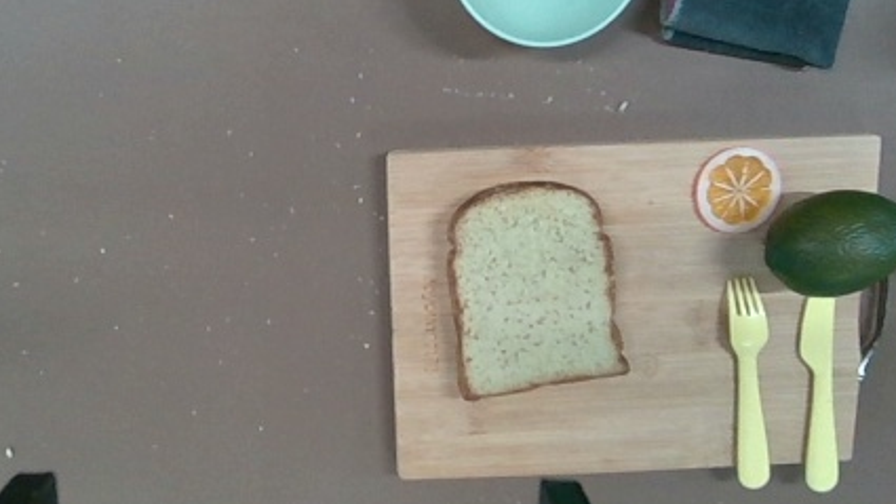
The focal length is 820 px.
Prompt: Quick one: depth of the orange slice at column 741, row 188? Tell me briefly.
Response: It's roughly 54 centimetres from the lens.

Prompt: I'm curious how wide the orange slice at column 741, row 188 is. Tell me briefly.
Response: The orange slice at column 741, row 188: about 6 centimetres.

